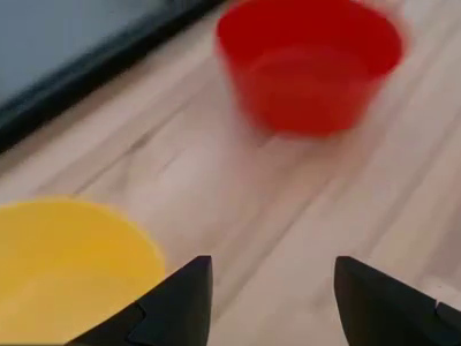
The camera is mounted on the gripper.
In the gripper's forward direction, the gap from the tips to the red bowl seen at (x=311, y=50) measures 20.9 cm.
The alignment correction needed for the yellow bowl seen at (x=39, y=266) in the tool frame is 11.0 cm to the left and 3.3 cm down.
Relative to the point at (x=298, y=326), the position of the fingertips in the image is higher.
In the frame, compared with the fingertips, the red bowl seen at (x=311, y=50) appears higher.
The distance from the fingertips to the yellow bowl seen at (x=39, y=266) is 13.2 cm.
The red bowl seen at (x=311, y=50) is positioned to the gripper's right.
